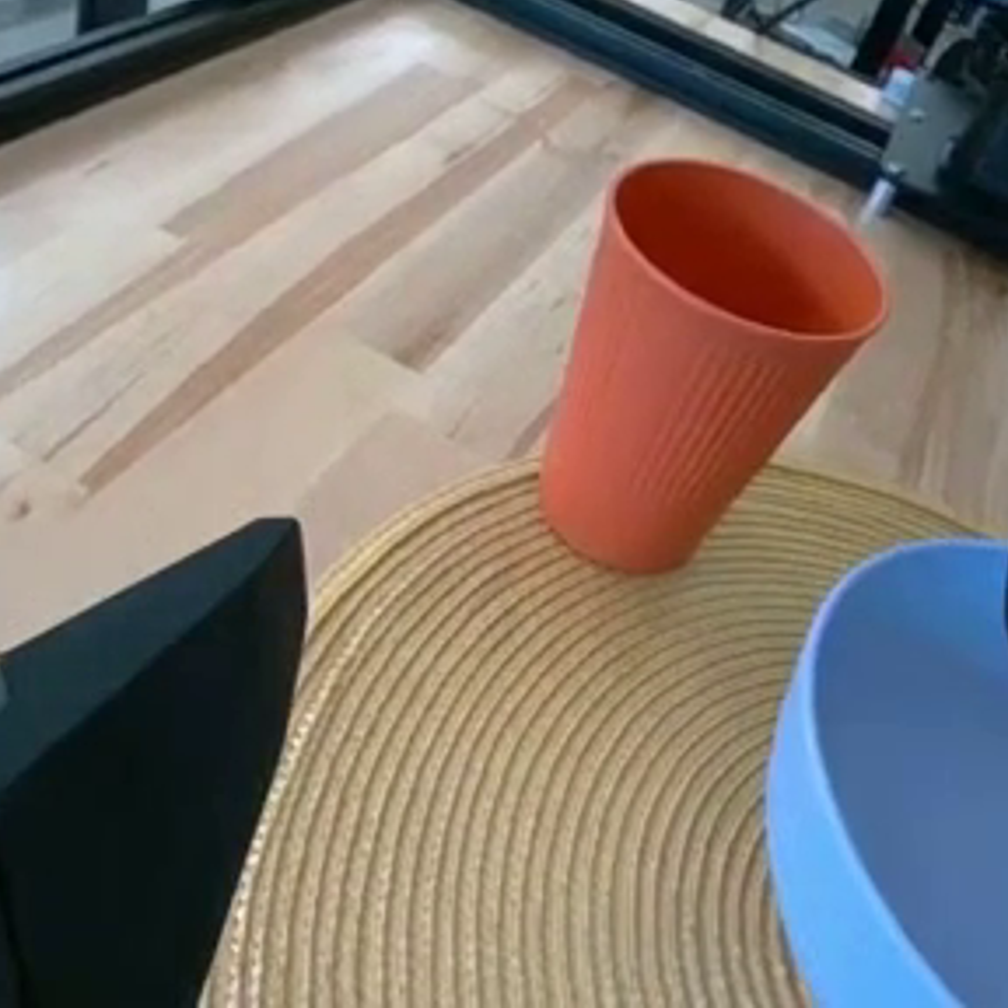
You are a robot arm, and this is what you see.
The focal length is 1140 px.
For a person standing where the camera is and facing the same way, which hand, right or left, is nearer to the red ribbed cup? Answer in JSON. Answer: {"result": "right"}
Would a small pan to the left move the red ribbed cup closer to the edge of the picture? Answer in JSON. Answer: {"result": "yes"}
